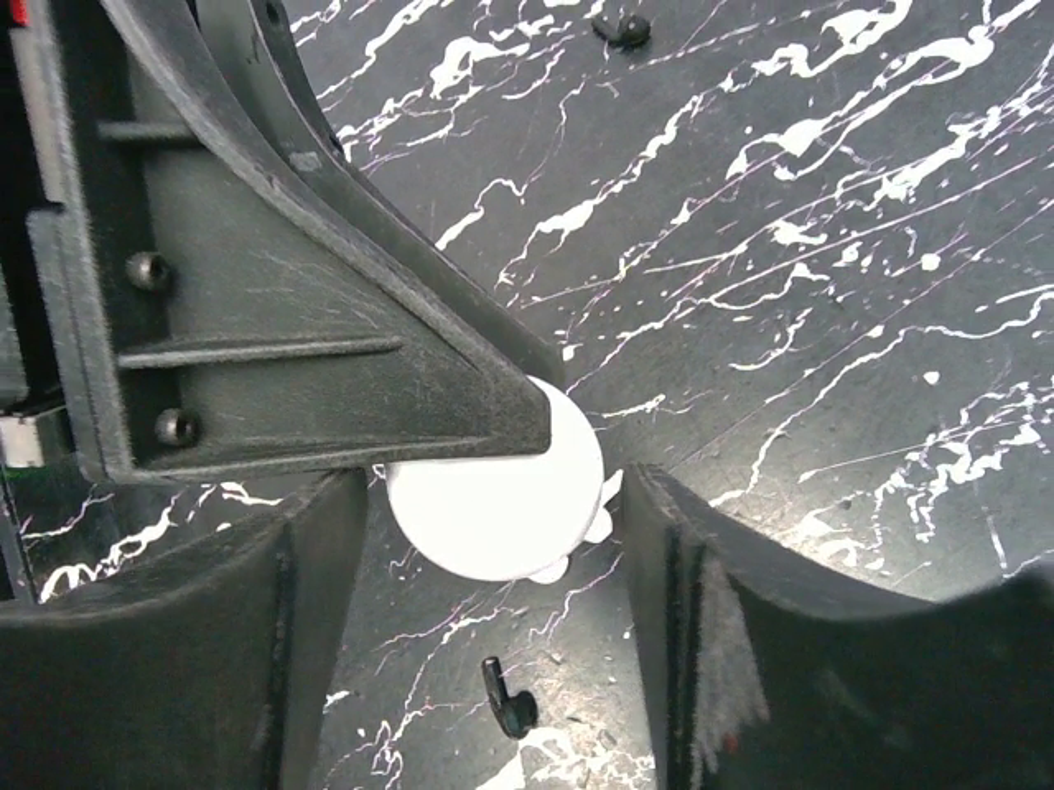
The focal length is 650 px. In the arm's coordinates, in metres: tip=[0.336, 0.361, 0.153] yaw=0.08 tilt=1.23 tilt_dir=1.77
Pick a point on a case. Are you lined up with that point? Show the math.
Case: at (478, 527)
Going straight down, the gripper lands at: (493, 474)
Error right in the image ≈ -0.002 m
Error up in the image ≈ -0.013 m
Image right, in the arm's axes = (cos(yaw), sin(yaw)) = (cos(0.08), sin(0.08)) = (0.997, 0.080)
Image up, in the arm's axes = (-sin(yaw), cos(yaw)) = (-0.080, 0.997)
Move = error right × image right + error up × image up = -0.002 × (0.997, 0.080) + (-0.013) × (-0.080, 0.997) = (-0.001, -0.013) m
New position = tip + move = (0.336, 0.361) + (-0.001, -0.013) = (0.335, 0.348) m
Length of the move = √((-0.001)² + (-0.013)²) = 0.013 m
Lined up (within 0.02 m)? 0.013 < 0.02, so yes
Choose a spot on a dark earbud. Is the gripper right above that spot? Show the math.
Dark earbud: at (509, 701)
Going straight down, the gripper lands at: (493, 474)
Error right in the image ≈ -0.037 m, after correcting for the viewing angle (in raw pixels, the point is right of the landing spot)
Error up in the image ≈ -0.063 m
Image right, in the arm's axes = (cos(yaw), sin(yaw)) = (cos(0.08), sin(0.08)) = (0.997, 0.080)
Image up, in the arm's axes = (-sin(yaw), cos(yaw)) = (-0.080, 0.997)
Move = error right × image right + error up × image up = -0.037 × (0.997, 0.080) + (-0.063) × (-0.080, 0.997) = (-0.032, -0.066) m
New position = tip + move = (0.336, 0.361) + (-0.032, -0.066) = (0.304, 0.295) m
Length of the move = √((-0.032)² + (-0.066)²) = 0.073 m
Lined up (within 0.02 m)? 0.073 ≥ 0.02, so no
